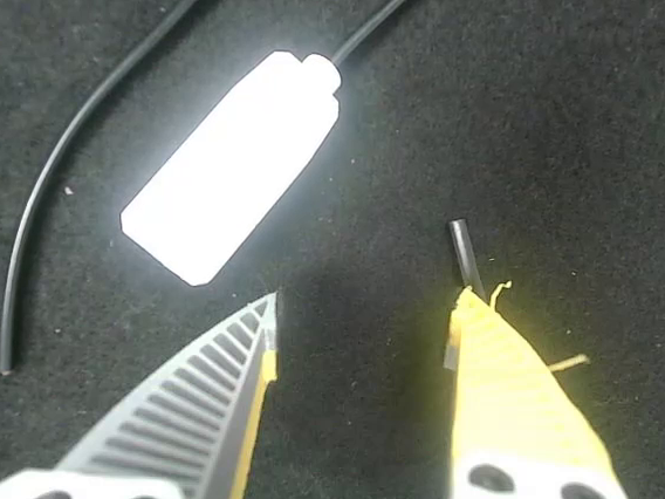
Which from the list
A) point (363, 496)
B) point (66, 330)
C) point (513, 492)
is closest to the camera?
point (513, 492)

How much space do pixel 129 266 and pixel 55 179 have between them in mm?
26

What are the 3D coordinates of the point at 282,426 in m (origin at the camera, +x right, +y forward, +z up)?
(-0.014, 0.148, -0.049)

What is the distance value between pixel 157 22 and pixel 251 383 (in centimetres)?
8.4

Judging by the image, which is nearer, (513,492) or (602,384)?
(513,492)

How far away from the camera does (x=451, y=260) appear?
5.77 inches

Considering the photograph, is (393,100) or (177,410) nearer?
(177,410)

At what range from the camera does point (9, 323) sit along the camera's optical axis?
12.9cm

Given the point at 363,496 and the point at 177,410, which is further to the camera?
the point at 363,496

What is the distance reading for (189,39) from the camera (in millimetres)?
124

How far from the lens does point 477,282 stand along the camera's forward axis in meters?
0.15

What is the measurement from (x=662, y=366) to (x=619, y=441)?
0.088ft

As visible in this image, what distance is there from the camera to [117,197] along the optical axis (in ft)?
0.42

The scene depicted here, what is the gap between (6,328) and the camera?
0.13 meters

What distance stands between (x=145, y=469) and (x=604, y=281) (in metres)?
0.13

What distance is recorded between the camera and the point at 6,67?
0.391ft

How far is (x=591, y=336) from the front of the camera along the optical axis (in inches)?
6.25

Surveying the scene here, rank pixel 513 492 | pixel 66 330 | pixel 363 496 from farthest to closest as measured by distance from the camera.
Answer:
pixel 363 496, pixel 66 330, pixel 513 492

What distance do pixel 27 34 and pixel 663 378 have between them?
198 mm

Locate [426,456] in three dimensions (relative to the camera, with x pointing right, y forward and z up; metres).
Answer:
(0.028, 0.158, -0.060)

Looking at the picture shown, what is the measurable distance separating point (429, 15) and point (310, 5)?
0.099 feet

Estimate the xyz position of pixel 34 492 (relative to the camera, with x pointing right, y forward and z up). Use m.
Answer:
(-0.038, 0.069, -0.031)

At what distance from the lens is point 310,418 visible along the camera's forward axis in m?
0.15
